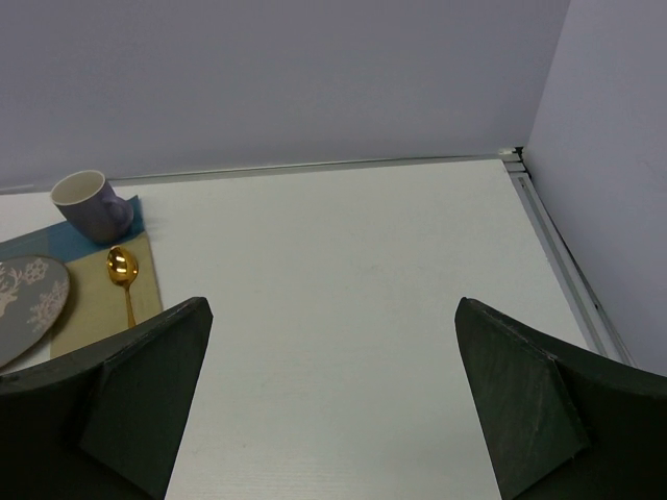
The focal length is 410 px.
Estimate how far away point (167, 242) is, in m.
0.661
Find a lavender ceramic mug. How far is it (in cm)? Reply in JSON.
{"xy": [84, 197], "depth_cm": 63.7}
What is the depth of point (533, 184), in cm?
72.3
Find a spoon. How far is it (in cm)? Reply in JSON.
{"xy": [121, 263], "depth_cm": 60.6}
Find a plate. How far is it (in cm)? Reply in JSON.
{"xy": [33, 280], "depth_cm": 61.8}
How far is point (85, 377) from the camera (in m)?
0.078
